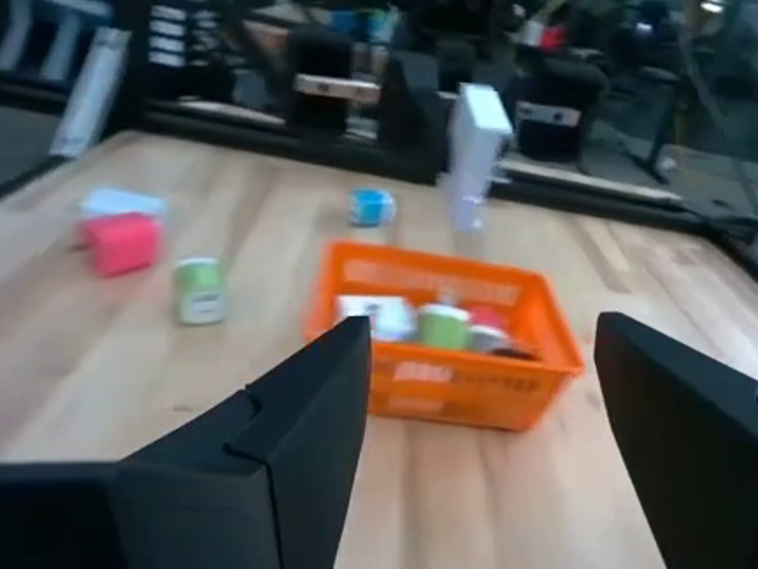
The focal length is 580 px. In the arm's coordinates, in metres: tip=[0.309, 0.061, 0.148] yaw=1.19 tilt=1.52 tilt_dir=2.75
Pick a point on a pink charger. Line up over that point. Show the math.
Pink charger: pixel (120, 236)
Spot straight below the gripper: below the image
Error right in the image: about -0.209 m
Error up in the image: about 0.259 m
Image right, in the arm's axes = (cos(yaw), sin(yaw)) = (cos(1.19), sin(1.19)) = (0.372, 0.928)
Image up, in the arm's axes = (-sin(yaw), cos(yaw)) = (-0.928, 0.372)
Move = error right * image right + error up * image up = -0.209 * (0.372, 0.928) + 0.259 * (-0.928, 0.372) = (-0.318, -0.098) m
Goal = tip + move = (0.309, 0.061) + (-0.318, -0.098) = (-0.009, -0.037) m
Distance to move = sqrt((-0.318)^2 + (-0.098)^2) = 0.333 m
Lined up before the move (within 0.02 m)? 0.333 >= 0.02, so no
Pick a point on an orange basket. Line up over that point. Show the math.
Orange basket: pixel (443, 385)
Spot straight below the gripper: below the image
Error right in the image: about 0.012 m
Error up in the image: about 0.163 m
Image right, in the arm's axes = (cos(yaw), sin(yaw)) = (cos(1.19), sin(1.19)) = (0.372, 0.928)
Image up, in the arm's axes = (-sin(yaw), cos(yaw)) = (-0.928, 0.372)
Move = error right * image right + error up * image up = 0.012 * (0.372, 0.928) + 0.163 * (-0.928, 0.372) = (-0.147, 0.072) m
Goal = tip + move = (0.309, 0.061) + (-0.147, 0.072) = (0.162, 0.133) m
Distance to move = sqrt((-0.147)^2 + 0.072^2) = 0.164 m
Lined up before the move (within 0.02 m)? 0.164 >= 0.02, so no
